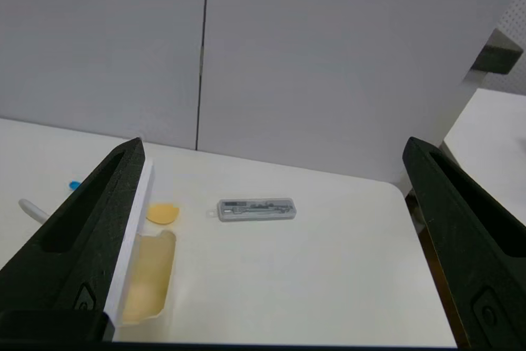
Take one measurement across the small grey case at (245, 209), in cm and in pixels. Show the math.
Real size ≈ 13.3 cm
Opposite edges: (216, 210), (295, 209)
Apparent size = √((295 − 216)² + (210 − 209)²) = 79 px
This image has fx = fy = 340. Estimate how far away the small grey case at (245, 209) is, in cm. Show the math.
Depth = focal length × real size ÷ apparent size = 340 × 13.3 ÷ 79 = 57.2 cm
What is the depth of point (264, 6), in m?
0.476
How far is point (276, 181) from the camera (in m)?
0.644
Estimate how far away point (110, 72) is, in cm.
57.2
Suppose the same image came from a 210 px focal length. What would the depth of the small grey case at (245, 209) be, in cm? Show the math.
Depth = focal length × real size ÷ apparent size = 210 × 13.3 ÷ 79 = 35.4 cm
